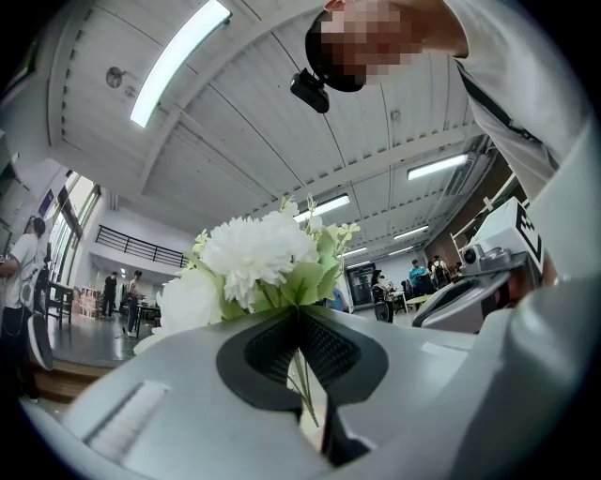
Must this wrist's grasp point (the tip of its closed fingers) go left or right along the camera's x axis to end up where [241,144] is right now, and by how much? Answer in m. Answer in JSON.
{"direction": "left", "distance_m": 0.704}

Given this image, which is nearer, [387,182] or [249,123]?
[249,123]

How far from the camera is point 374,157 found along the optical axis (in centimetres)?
177.6

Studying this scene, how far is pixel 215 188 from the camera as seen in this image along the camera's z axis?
6.595ft

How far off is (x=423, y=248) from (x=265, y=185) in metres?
6.241

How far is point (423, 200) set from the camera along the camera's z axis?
293.1 cm

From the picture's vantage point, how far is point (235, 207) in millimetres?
2512

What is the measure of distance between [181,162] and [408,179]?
3.273 metres

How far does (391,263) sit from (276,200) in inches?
201.41

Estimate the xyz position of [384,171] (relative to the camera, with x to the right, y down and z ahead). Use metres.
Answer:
(1.448, -1.182, 2.074)

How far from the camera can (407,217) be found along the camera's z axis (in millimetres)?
3650

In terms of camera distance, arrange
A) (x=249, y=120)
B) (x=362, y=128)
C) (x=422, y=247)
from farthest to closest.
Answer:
(x=422, y=247) > (x=362, y=128) > (x=249, y=120)

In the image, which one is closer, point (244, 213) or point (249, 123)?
point (249, 123)

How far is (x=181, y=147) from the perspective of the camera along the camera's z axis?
49.82 inches

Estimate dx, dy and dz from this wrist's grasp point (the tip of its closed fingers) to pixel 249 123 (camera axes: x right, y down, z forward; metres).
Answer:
(-0.552, -1.331, 1.133)

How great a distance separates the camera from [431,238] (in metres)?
4.460

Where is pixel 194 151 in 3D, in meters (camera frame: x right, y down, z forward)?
(-1.305, -1.115, 1.370)

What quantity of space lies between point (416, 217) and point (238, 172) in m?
5.037

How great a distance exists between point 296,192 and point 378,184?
1.570 metres

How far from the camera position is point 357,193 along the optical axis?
2.583 meters

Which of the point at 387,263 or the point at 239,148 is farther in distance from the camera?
the point at 387,263

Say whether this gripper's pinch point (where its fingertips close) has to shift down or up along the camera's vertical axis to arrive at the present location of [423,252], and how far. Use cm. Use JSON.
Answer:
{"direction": "down", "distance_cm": 44.8}

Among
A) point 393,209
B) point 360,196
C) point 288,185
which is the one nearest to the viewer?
point 288,185

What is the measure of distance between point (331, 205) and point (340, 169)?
585 mm

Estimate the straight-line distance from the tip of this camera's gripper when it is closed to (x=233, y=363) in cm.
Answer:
7.1

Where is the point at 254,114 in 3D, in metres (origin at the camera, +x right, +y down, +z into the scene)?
(-0.465, -1.321, 1.170)

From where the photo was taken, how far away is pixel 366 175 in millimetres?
2164
